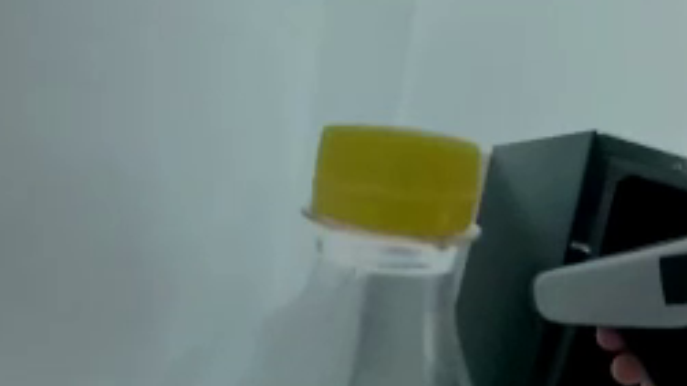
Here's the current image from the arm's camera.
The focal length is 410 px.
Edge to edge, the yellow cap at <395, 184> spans 1.6 cm.
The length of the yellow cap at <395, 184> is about 2.7 cm.
